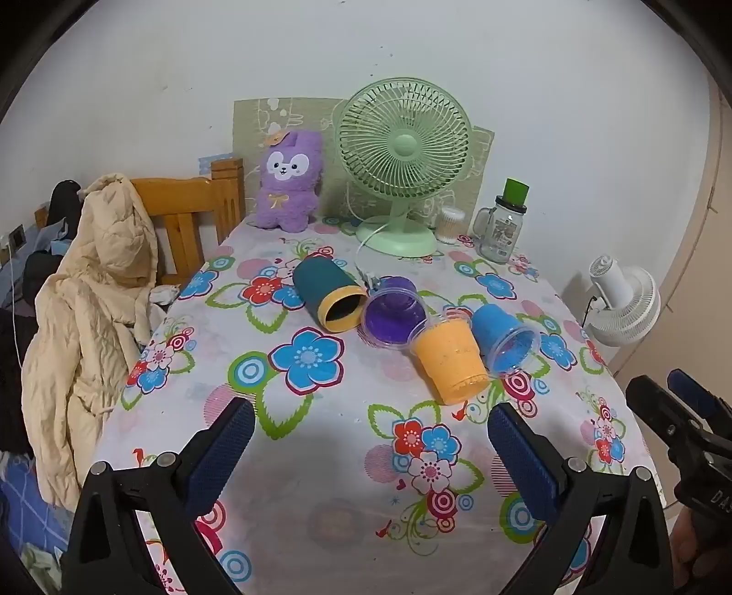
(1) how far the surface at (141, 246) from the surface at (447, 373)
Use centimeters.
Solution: roughly 72.8 cm
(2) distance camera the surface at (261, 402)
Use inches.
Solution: roughly 10.1 in
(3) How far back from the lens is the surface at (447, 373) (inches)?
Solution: roughly 10.3 in
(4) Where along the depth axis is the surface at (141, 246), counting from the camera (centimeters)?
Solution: roughly 51.3 cm
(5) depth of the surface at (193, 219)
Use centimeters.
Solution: roughly 58.0 cm
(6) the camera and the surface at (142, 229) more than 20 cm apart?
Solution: yep
